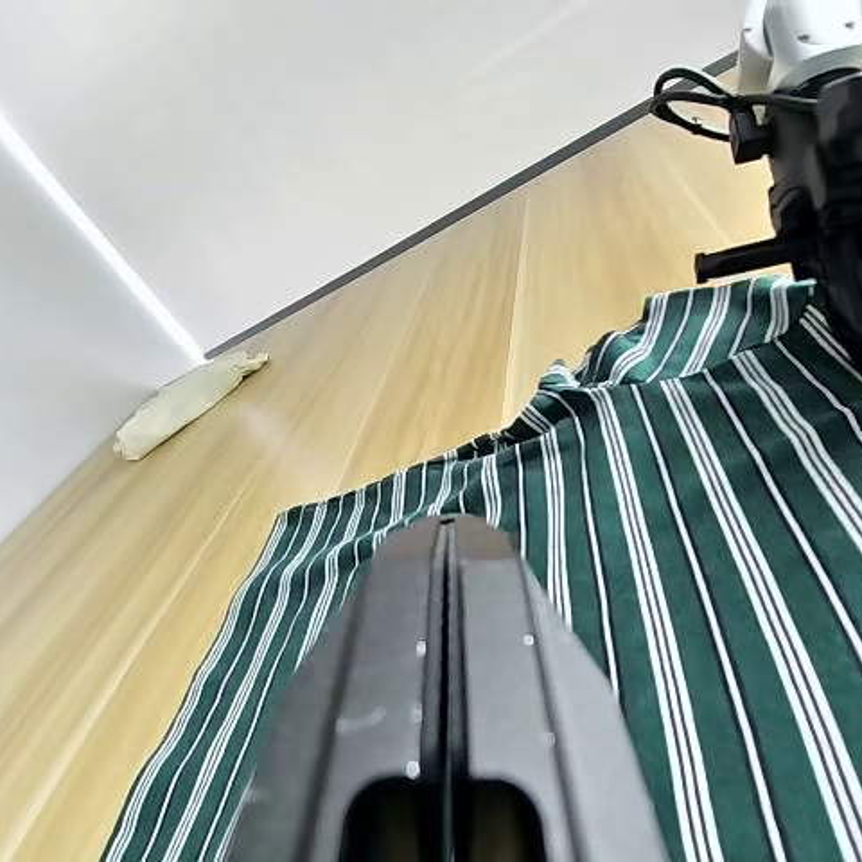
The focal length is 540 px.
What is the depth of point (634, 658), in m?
0.191
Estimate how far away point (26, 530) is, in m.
0.685
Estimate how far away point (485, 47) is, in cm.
69.3
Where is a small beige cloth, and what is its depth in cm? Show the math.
Location: (184, 399)
Endpoints: (114, 450), (246, 354)
Apparent span = √((246 - 114)² + (450 - 354)²) = 163 px
Actual span ≈ 20.7 cm
Depth = focal length · actual span / apparent span = 540 · 20.7 / 163 = 68.6 cm
